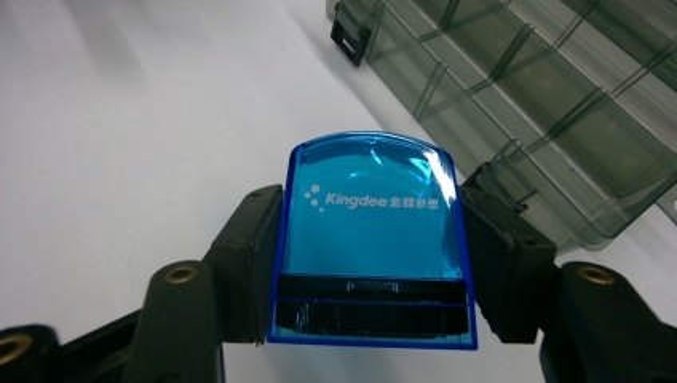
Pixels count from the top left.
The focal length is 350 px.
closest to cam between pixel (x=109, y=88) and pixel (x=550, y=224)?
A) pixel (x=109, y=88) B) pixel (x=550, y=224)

B

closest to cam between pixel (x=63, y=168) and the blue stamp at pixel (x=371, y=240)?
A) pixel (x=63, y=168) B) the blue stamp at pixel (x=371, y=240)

B

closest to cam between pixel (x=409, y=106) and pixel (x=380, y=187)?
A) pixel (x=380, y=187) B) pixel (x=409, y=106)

A

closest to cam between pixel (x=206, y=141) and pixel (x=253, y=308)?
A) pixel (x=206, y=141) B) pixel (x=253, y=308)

B

